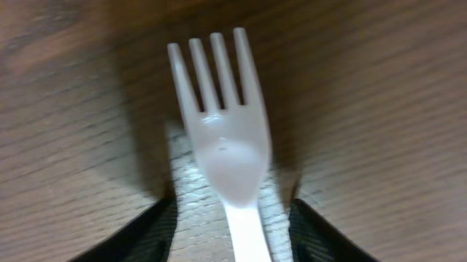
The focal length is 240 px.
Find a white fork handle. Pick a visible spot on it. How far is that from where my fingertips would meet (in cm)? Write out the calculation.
Where the fingertips would meet: at (230, 216), depth: about 9.5 cm
White fork handle: at (249, 240), depth: about 10.8 cm
Forward = object depth - fingertip depth = 10.8 - 9.5 = 1.3 cm
Right of the fingertips: about 0.8 cm
Down from the fingertips: about 1.6 cm
Distance = sqrt(forward^2 + right^2 + down^2) = sqrt(1.3^2 + 0.8^2 + 1.6^2) = 2.2 cm
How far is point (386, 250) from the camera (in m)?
0.115
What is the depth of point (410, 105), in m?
0.079
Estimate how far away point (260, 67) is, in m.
0.071
